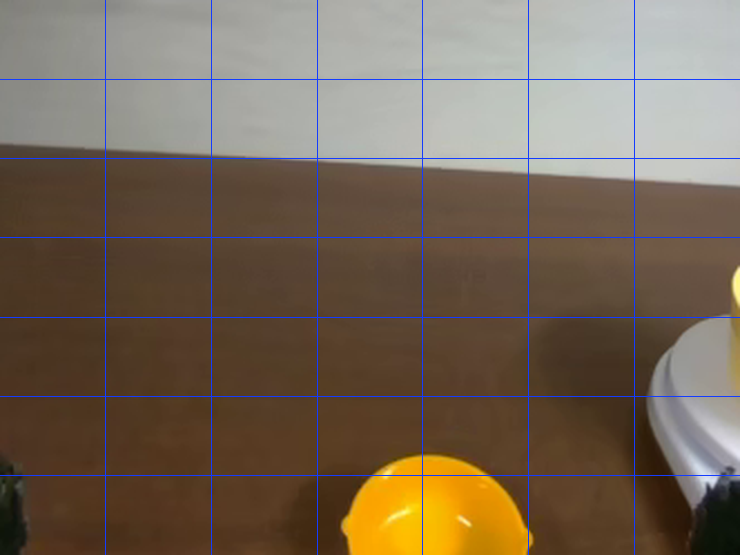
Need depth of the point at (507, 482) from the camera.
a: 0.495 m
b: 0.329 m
b
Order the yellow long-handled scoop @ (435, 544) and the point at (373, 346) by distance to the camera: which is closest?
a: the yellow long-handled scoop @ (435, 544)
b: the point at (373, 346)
a
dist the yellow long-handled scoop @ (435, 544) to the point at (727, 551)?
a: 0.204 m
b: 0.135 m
a
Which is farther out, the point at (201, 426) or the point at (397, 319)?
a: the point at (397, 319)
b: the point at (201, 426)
a
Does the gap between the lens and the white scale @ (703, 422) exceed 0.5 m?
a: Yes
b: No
b
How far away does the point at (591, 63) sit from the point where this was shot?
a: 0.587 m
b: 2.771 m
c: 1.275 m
a
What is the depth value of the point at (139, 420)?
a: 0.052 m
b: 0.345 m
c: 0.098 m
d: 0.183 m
b
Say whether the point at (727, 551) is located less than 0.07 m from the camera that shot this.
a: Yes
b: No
b
